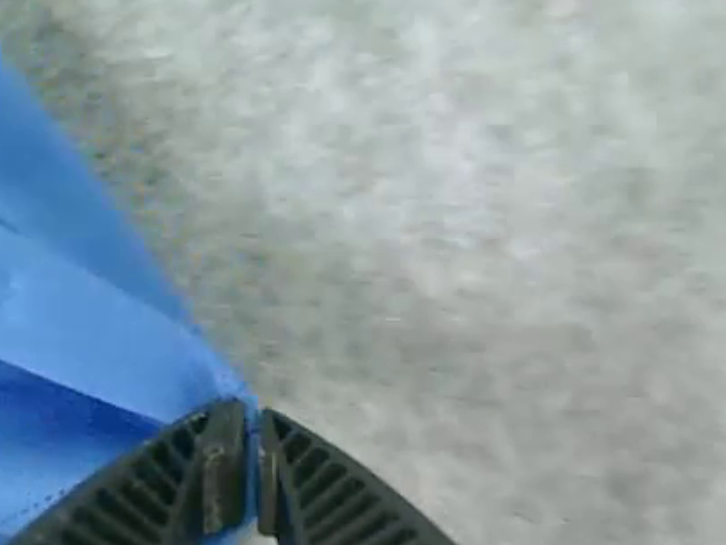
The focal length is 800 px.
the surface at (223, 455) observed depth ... 0.12 m.
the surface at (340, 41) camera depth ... 0.20 m.
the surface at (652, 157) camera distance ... 0.22 m.
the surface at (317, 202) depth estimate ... 0.21 m.
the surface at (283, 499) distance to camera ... 0.11 m.
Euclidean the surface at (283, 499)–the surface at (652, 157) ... 0.16 m.
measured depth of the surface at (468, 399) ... 0.23 m.
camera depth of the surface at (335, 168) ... 0.21 m.
